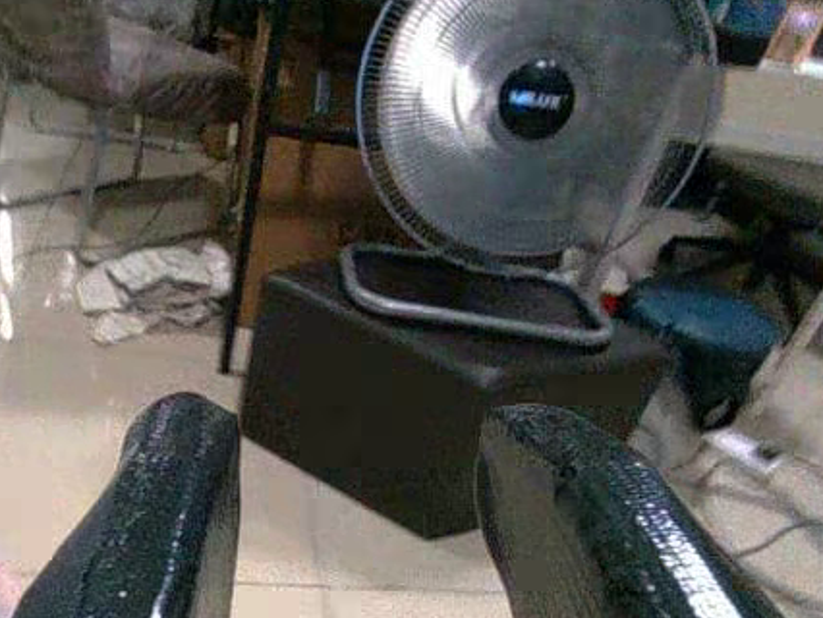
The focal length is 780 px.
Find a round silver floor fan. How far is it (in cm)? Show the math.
Pixel: (538, 105)
Edge pixels: (358, 93), (700, 146)
Apparent size = √((700 - 358)² + (146 - 93)²) = 346 px
Physical size ≈ 41.9 cm
Distance = focal length × physical size / apparent size = 780 × 41.9 / 346 = 94.5 cm
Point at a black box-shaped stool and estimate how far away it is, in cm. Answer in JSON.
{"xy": [454, 387], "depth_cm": 96.5}
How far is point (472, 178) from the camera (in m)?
0.98
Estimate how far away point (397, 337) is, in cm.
99.3
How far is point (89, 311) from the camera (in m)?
1.44
